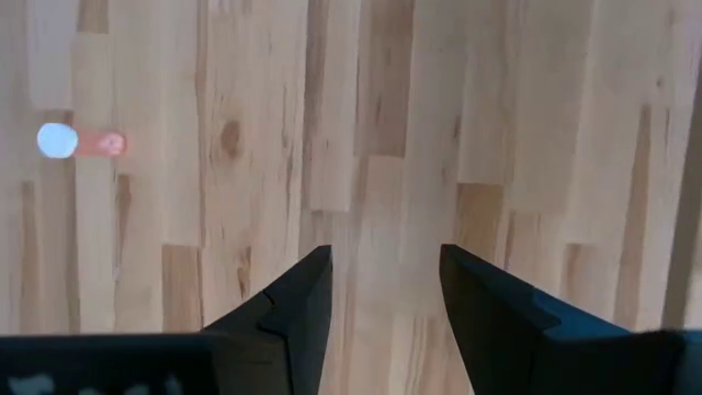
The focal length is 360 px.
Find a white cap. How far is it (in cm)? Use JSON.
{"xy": [57, 136], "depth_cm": 26.5}
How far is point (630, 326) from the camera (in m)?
0.295
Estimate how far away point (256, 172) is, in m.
0.316
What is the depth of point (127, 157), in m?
0.328
